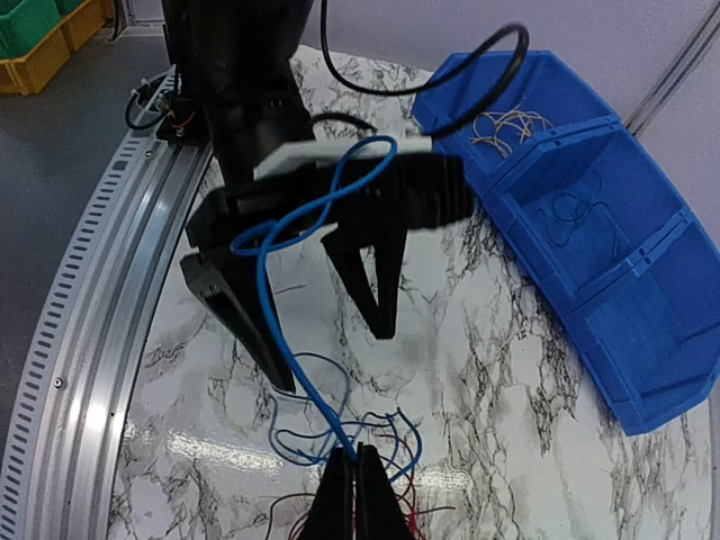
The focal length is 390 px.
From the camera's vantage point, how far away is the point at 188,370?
12.08 inches

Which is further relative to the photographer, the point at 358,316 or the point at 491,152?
the point at 491,152

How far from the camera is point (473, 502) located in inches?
11.29

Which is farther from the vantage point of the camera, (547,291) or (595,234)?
(595,234)

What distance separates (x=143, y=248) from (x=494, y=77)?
471 mm

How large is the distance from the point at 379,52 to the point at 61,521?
0.778 m

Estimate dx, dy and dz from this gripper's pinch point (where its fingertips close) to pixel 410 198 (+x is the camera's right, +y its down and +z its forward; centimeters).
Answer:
(1.7, -7.3, 2.6)

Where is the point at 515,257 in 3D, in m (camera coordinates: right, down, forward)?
(0.188, -0.011, 0.415)

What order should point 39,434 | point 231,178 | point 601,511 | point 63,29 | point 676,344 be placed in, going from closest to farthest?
1. point 231,178
2. point 39,434
3. point 601,511
4. point 676,344
5. point 63,29

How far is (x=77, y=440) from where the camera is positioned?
0.259 meters

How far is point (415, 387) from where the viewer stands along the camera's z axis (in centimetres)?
33.1

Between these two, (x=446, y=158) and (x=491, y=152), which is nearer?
(x=446, y=158)

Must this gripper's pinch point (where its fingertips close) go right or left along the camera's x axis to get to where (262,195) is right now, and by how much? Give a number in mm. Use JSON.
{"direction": "left", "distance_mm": 40}

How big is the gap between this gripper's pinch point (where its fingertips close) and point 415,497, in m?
0.244

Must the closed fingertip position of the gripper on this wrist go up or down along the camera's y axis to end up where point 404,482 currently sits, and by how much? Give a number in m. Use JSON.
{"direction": "down", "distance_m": 0.128}

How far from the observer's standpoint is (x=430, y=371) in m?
0.340

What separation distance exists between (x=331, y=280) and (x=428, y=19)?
0.480 meters

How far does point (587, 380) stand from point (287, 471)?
0.320 meters

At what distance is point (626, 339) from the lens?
38.4 centimetres

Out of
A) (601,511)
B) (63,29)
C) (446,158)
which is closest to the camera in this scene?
(446,158)

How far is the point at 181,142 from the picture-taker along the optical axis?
1.378 ft

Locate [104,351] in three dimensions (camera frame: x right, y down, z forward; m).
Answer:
(-0.227, 0.078, 0.302)

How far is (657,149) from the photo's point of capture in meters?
0.569

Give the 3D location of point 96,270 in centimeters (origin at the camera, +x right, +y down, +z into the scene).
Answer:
(-25.7, 0.3, 33.5)

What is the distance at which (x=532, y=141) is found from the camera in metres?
0.348

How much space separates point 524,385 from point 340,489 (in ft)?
1.088

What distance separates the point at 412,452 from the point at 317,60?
21.27 inches
